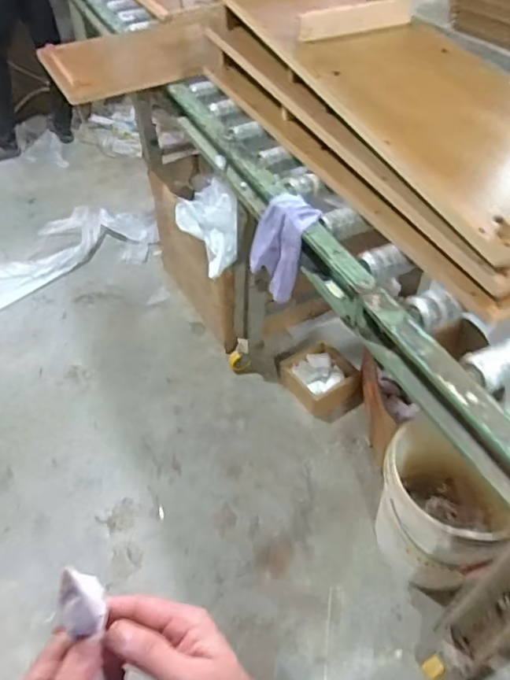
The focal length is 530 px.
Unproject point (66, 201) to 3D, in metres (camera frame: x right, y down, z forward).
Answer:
(-0.929, -0.685, 2.625)

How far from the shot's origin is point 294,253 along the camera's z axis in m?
1.113

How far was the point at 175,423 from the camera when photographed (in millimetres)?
1672

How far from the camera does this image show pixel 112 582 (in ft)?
4.409

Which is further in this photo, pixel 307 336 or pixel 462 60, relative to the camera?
pixel 307 336

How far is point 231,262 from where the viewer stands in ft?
4.873

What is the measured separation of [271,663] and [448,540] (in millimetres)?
521

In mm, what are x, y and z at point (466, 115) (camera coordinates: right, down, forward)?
(439, -467, 1107)

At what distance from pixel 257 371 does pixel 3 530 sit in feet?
2.858

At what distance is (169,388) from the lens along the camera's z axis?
69.68 inches

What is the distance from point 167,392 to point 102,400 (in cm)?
21.0

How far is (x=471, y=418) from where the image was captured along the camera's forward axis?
788 mm

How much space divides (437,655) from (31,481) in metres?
1.134

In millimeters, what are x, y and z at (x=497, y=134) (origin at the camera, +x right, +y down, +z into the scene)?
(493, -418, 1086)

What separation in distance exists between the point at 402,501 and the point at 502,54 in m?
1.449

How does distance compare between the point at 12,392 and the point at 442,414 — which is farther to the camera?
the point at 12,392

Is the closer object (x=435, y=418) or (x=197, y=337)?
(x=435, y=418)

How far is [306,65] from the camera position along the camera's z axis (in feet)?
3.806

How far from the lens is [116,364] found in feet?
6.027

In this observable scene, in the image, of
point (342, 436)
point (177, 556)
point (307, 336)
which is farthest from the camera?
point (307, 336)

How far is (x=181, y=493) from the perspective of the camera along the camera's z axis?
149.9cm

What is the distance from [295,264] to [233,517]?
73.1cm

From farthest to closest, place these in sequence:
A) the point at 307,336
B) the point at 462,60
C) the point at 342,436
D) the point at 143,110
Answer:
1. the point at 143,110
2. the point at 307,336
3. the point at 342,436
4. the point at 462,60
